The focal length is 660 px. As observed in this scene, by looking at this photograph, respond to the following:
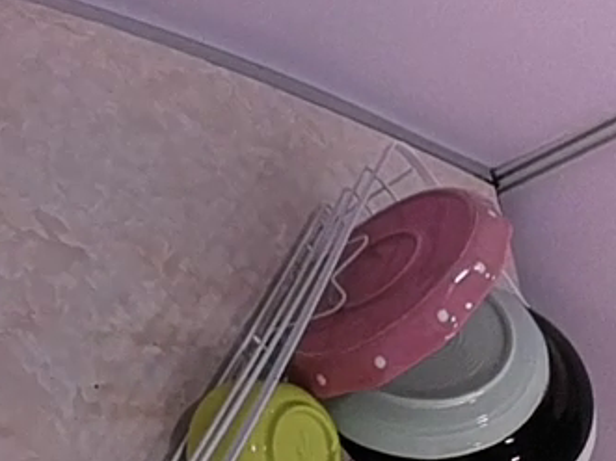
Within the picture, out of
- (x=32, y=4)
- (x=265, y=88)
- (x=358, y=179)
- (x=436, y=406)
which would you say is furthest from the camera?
(x=358, y=179)

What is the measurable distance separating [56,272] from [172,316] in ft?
0.301

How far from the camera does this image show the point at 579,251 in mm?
900

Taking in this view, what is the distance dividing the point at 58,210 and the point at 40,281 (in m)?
0.055

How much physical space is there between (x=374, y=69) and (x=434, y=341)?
0.419 metres

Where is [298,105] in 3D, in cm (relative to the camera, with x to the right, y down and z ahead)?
(-0.8, -12.9, 67.0)

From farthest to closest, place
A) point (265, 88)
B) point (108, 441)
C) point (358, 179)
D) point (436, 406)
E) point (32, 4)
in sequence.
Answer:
point (358, 179) → point (265, 88) → point (32, 4) → point (436, 406) → point (108, 441)

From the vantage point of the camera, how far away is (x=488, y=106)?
82.4 centimetres

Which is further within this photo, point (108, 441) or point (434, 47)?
point (434, 47)

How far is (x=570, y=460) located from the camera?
44.0cm

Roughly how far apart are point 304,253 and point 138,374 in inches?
8.32

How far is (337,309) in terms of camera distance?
42.7 centimetres

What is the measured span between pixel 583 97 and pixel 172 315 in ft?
2.112

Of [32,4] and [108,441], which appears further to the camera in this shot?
[32,4]

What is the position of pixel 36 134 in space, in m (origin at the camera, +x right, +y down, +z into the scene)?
(-0.190, -0.072, 0.437)

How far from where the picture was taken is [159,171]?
50.3cm

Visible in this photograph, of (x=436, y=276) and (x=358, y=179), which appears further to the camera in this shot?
(x=358, y=179)

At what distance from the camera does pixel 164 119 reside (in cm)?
53.0

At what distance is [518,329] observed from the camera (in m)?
0.486

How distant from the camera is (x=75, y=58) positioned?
49.0 cm

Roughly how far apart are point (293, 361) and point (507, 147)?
2.069ft

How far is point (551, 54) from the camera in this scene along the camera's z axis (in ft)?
2.389

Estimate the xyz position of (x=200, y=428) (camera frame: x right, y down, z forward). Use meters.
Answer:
(-0.067, 0.124, 0.397)
